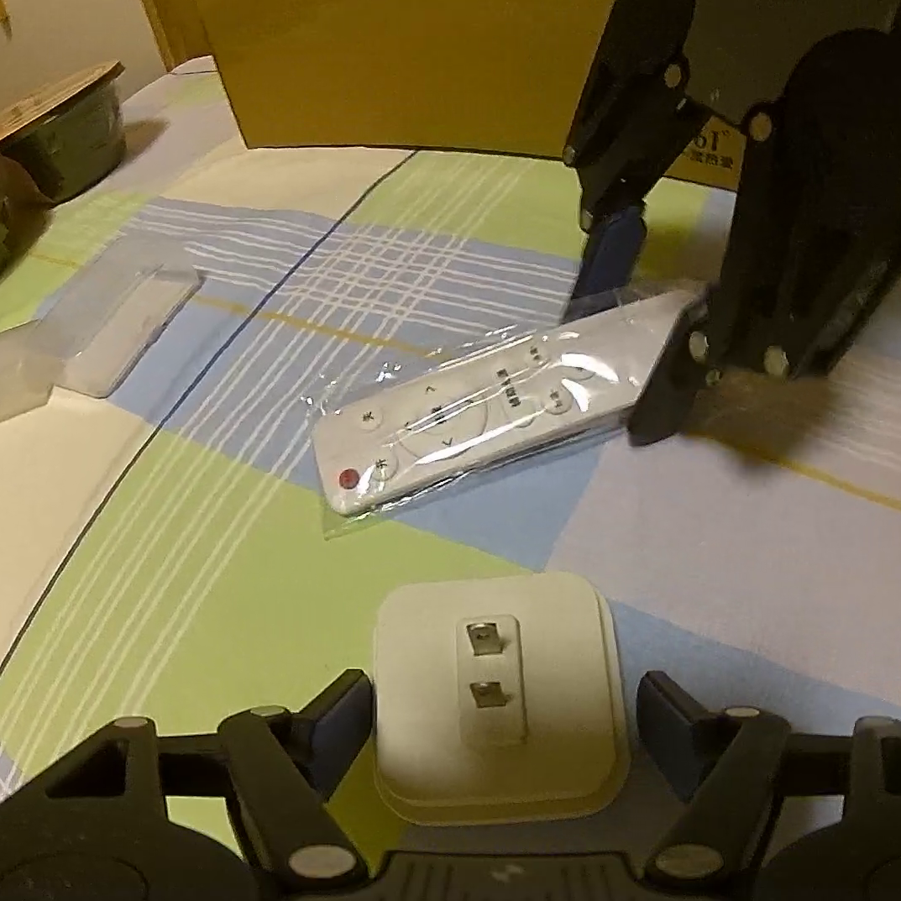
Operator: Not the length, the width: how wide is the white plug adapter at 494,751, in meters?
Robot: 0.055
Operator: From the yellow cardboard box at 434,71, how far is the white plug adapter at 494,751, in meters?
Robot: 0.323
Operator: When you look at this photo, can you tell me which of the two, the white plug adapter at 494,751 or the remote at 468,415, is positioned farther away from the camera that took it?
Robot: remote
